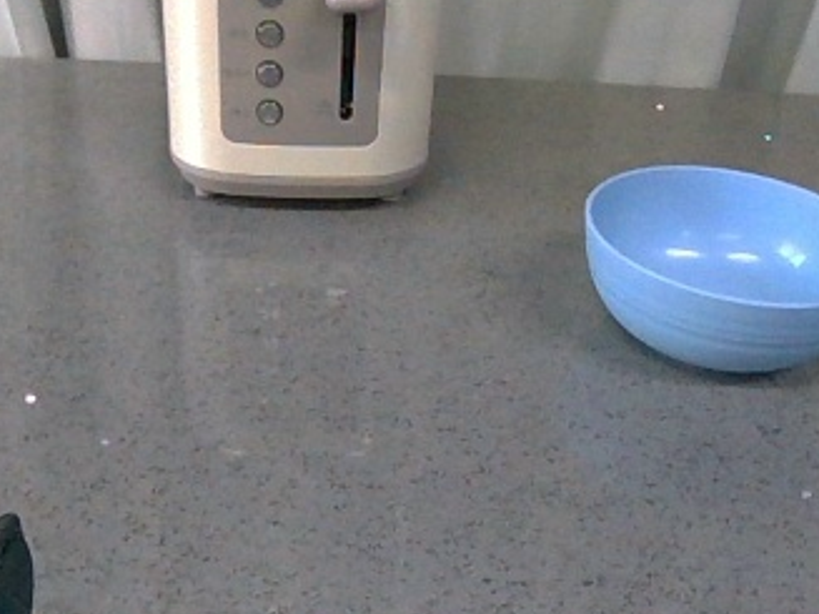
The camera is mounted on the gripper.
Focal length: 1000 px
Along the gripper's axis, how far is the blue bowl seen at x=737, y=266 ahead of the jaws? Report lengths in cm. 37.8 centimeters.
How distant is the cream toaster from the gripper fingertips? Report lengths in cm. 44.8 centimeters.
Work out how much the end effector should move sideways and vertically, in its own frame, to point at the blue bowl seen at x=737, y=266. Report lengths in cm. Right: 19.0 centimeters and down: 14.9 centimeters.
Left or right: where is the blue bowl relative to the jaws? Right.
